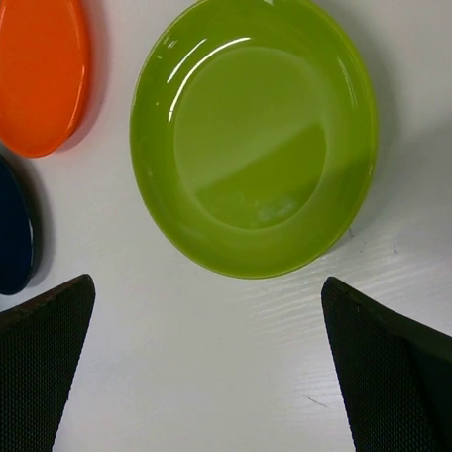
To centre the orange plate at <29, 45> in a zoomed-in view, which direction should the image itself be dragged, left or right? Right.
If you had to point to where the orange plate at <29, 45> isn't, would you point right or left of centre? Right.
